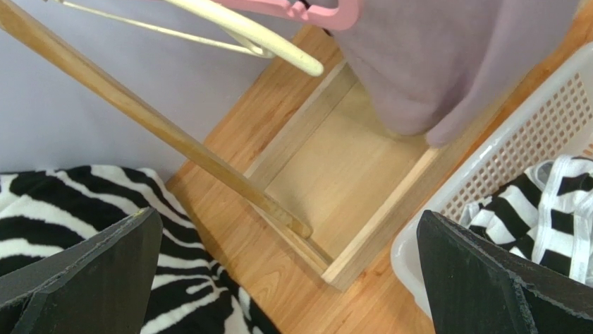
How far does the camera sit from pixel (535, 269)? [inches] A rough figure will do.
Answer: 4 inches
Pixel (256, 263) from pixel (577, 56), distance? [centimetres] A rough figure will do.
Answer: 50 centimetres
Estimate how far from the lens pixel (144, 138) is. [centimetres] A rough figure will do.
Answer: 81 centimetres
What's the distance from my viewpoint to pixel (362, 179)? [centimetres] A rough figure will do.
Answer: 68 centimetres
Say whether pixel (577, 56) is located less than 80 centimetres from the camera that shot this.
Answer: yep
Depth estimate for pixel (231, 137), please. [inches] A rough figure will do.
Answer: 34 inches
